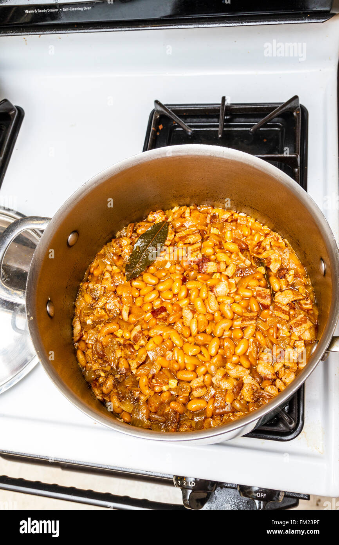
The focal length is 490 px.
please estimate depth for the black burner grate at <260, 142>
Measure in inches. Roughly is fine. Reply in plain English.
Maybe 22 inches.
Give me the range from the camera to the bay leaf at <146, 249>. Measure in inches. Roughly is fine. Reply in plain English.
It's 21 inches away.
Depth check: which is nearer the camera, the stove control knob at <260, 495> or point <81, 14>? Reply in plain English.
Closer: the stove control knob at <260, 495>
Assess if point <220, 290> is at a larger distance from the camera than point <41, 118>.
no
Estimate how far from the lens point <60, 99> is. Measure in inches. Roughly is fine. Reply in plain English.
It's about 25 inches away.
What distance is there between the bay leaf at <146, 249> and the stove control knob at <260, 495>? Measure in inches. Roughly is fine. Reply in plain English.
Looks like 11 inches.
